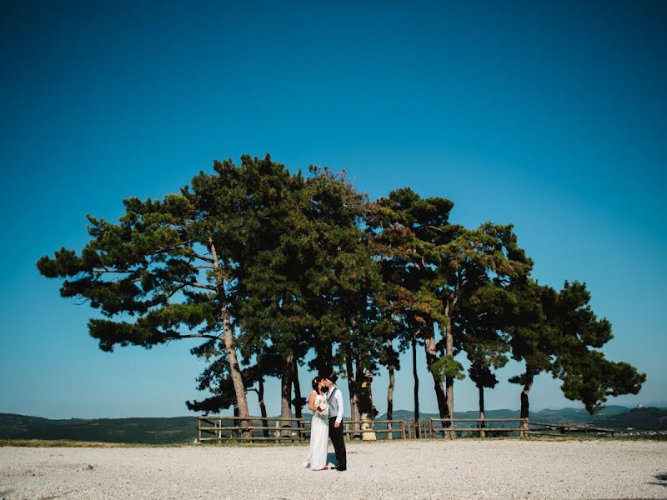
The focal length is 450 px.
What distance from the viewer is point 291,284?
74.8ft

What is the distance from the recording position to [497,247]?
87.6 ft

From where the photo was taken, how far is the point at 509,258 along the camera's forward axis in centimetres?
2769

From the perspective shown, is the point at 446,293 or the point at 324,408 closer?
the point at 324,408

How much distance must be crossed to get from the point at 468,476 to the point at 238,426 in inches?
602

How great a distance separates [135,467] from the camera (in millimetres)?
9843

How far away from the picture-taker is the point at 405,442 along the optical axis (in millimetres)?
18687

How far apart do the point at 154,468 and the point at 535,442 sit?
15.2 meters

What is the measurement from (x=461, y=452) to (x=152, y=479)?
390 inches

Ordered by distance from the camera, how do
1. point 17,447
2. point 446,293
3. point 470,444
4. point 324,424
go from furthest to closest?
point 446,293 → point 470,444 → point 17,447 → point 324,424

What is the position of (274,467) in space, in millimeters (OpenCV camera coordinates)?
(-1345, 4984, 10366)

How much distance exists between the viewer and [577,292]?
2889 centimetres

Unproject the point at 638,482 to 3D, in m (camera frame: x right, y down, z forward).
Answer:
(5.11, 3.89, 7.57)

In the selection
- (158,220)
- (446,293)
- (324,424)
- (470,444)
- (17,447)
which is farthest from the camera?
(446,293)

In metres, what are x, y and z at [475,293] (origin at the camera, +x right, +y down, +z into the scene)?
(8.12, 2.50, 25.86)

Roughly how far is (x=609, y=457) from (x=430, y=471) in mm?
5951

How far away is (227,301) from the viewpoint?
24.1 metres

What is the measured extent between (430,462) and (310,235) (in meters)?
13.1

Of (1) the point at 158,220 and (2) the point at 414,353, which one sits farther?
(2) the point at 414,353

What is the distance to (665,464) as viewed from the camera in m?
10.3

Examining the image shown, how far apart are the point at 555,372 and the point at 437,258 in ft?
32.8

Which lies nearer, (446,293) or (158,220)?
(158,220)

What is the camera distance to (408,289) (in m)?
26.8
